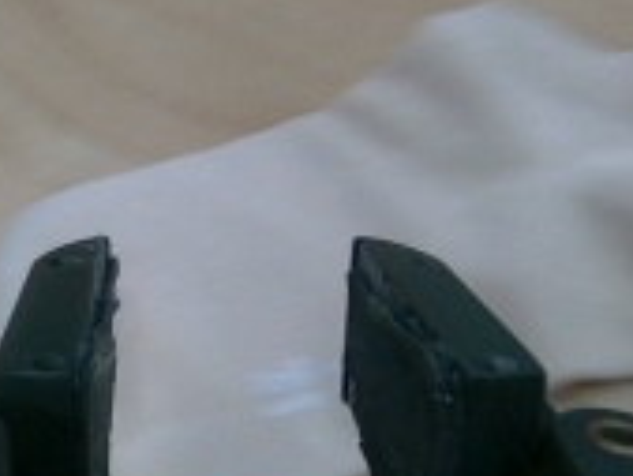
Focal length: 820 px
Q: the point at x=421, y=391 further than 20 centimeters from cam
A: no
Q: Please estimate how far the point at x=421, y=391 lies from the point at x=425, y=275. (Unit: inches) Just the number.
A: 0.7
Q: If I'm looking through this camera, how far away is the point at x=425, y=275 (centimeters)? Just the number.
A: 9.3
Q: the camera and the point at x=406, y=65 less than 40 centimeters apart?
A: yes
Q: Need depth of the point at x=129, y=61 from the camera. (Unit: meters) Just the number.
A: 0.211
